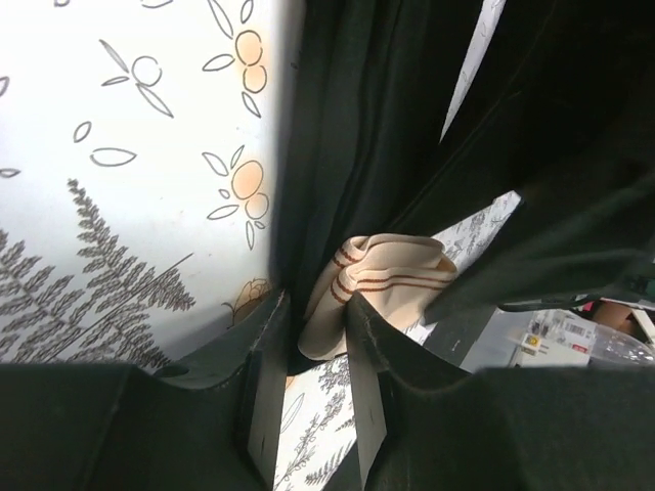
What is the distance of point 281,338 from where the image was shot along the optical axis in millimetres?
123

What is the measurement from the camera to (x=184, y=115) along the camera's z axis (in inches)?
3.95

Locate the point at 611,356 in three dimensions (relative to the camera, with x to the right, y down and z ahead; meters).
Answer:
(0.552, 0.203, 0.749)

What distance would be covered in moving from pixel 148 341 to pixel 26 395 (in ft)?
0.272

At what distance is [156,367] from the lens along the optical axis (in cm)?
11.6

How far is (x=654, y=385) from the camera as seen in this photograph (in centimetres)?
3.3

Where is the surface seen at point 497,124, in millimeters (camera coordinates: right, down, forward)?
(64, -45, 144)

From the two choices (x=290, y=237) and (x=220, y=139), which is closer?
(x=220, y=139)

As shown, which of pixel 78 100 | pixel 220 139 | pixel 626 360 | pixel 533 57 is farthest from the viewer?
pixel 626 360

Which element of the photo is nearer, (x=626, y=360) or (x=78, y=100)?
(x=78, y=100)

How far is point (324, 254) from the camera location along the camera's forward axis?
0.143 metres

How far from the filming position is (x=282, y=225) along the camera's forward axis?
14.1cm

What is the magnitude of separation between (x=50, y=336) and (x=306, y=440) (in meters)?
0.145

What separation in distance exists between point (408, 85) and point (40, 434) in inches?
4.83

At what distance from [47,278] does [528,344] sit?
2.945 ft

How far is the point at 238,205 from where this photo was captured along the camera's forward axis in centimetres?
12.3

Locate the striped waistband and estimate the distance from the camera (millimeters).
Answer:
(384,269), 159 millimeters

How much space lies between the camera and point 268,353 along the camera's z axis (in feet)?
0.311
